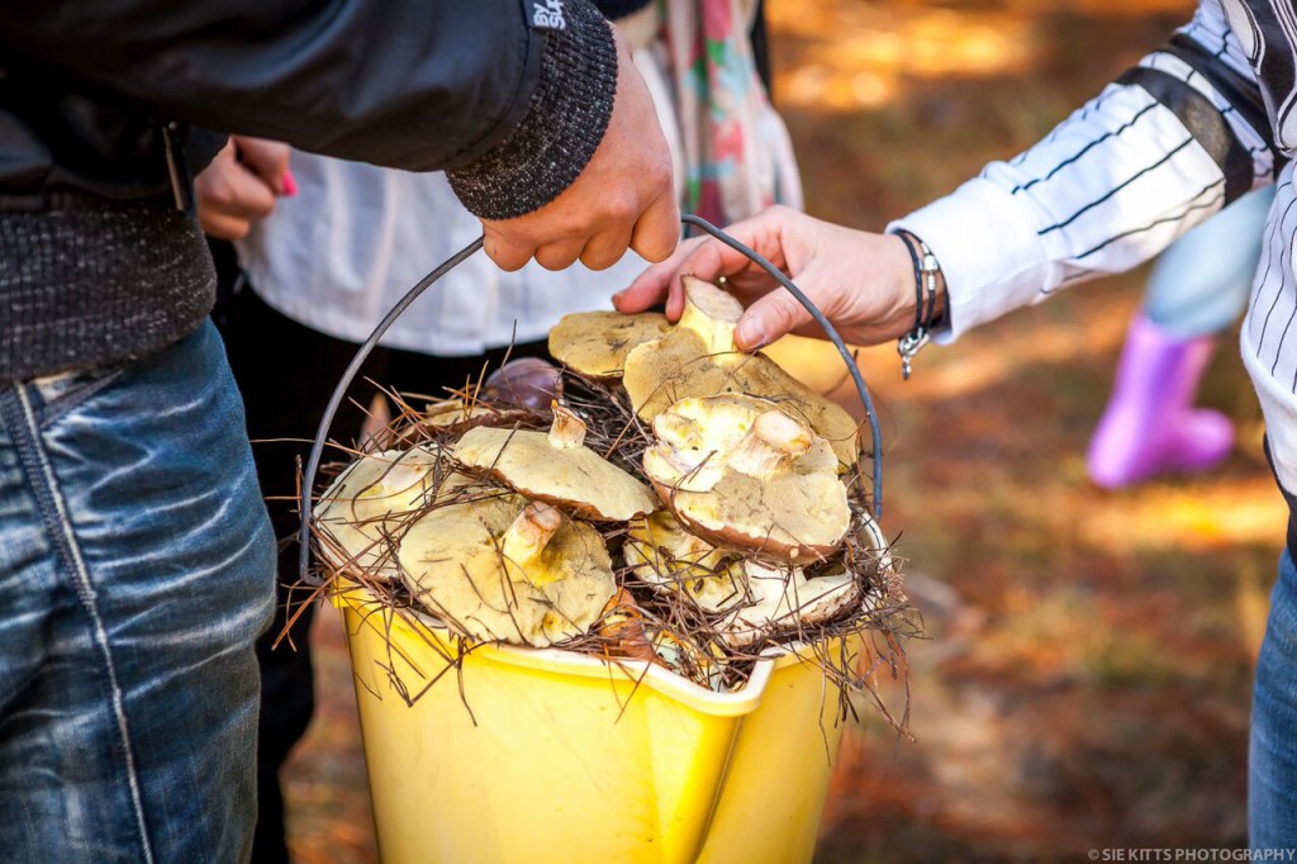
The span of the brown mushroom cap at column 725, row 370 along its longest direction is twelve centimetres.
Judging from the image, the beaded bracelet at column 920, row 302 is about nine centimetres long.
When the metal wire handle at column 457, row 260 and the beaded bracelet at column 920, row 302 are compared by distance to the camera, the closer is the metal wire handle.
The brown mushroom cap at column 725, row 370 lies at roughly ninety-four centimetres from the camera.
